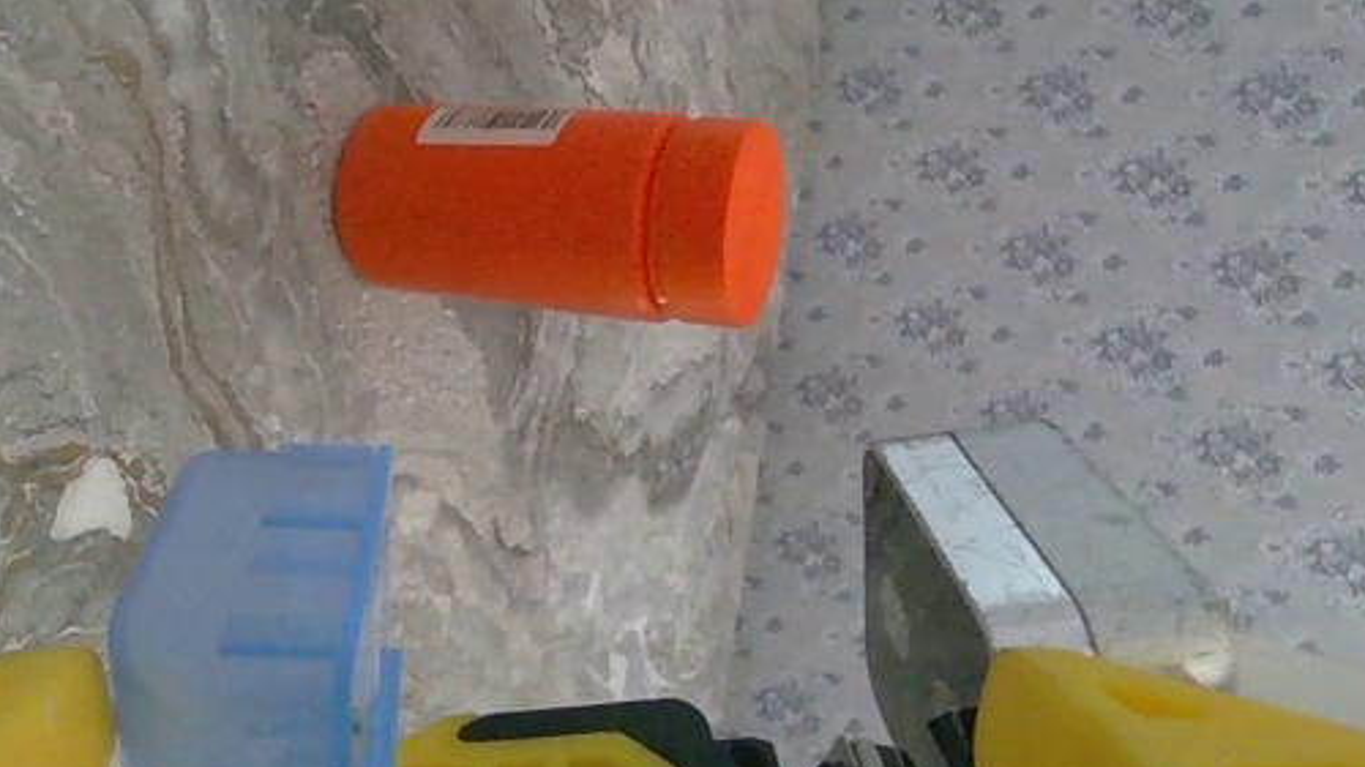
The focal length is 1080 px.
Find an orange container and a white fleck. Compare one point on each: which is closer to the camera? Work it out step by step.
Orange container: pixel (610, 214), depth ~ 25.0 cm
White fleck: pixel (94, 506), depth ~ 22.6 cm
Comparison: 22.6 < 25.0
Closer: white fleck
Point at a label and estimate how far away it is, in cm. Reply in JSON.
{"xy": [470, 126], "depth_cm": 27.6}
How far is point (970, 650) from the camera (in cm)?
10.5
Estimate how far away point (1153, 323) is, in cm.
70.5
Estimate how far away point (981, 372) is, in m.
0.75
